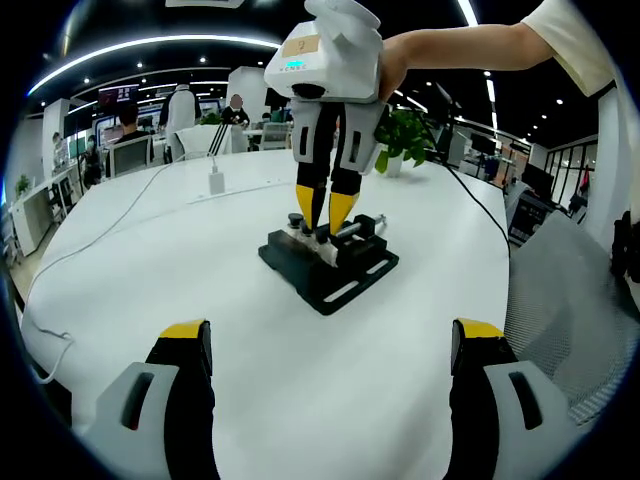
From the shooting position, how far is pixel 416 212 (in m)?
0.486

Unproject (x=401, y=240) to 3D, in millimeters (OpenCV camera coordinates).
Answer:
(129, 14, 352)

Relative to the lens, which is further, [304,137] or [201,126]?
[201,126]

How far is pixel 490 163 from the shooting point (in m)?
3.549

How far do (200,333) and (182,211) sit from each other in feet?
1.232

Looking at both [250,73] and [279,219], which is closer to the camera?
[279,219]

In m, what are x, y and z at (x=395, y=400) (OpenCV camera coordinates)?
(0.054, 0.133, 0.121)

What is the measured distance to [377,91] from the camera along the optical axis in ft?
0.428

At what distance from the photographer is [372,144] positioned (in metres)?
0.156

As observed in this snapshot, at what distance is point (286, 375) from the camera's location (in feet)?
0.450

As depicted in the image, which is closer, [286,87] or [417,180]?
[286,87]

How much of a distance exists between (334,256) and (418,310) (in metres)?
0.114

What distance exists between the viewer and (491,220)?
0.537 meters

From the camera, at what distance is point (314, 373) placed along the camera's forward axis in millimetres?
142

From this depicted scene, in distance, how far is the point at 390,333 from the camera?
18.4 centimetres

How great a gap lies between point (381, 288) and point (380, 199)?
339 millimetres

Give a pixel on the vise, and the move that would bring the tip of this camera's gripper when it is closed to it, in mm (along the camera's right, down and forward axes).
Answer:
(330, 270), offset (0, -18, 106)

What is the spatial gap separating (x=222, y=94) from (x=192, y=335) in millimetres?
6867
